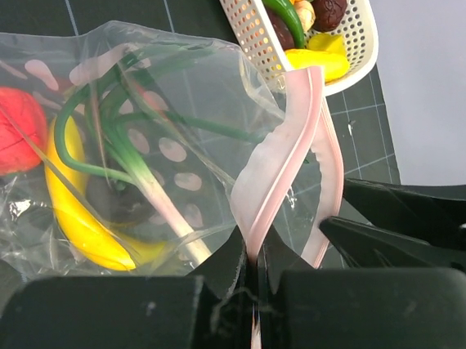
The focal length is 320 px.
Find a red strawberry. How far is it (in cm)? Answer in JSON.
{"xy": [20, 138], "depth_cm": 26.9}
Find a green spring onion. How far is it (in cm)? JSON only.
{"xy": [122, 155], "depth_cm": 29.9}
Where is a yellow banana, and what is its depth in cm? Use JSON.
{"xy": [77, 216], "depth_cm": 28.1}
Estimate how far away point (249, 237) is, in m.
0.11
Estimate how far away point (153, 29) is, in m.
0.37
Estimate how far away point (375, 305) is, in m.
0.03
